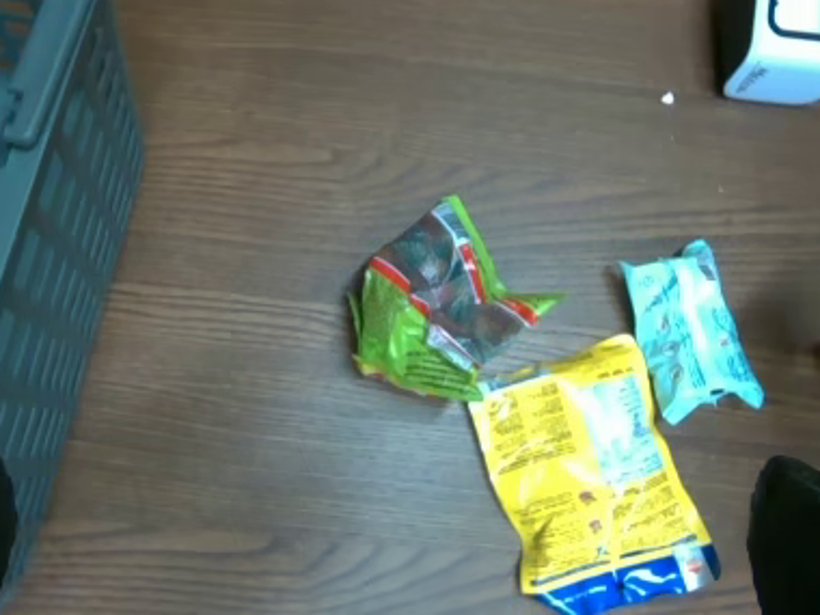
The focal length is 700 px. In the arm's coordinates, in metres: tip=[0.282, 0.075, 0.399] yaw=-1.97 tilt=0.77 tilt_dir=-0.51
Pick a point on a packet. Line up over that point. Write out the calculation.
Packet: pixel (596, 503)
Going straight down, the gripper lands at: (306, 470)
Gap right in the image: about 0.198 m
Gap up in the image: about -0.021 m
Image right, in the arm's axes = (cos(yaw), sin(yaw)) = (cos(-1.97), sin(-1.97)) = (-0.389, -0.921)
Image up, in the arm's axes = (-sin(yaw), cos(yaw)) = (0.921, -0.389)
Move = gap right * image right + gap up * image up = 0.198 * (-0.389, -0.921) + (-0.021) * (0.921, -0.389) = (-0.096, -0.174) m
Goal = tip + move = (0.282, 0.075) + (-0.096, -0.174) = (0.186, -0.099) m
Length of the move = sqrt((-0.096)^2 + (-0.174)^2) = 0.199 m
Already lined up (within 0.02 m)? 0.199 >= 0.02, so no
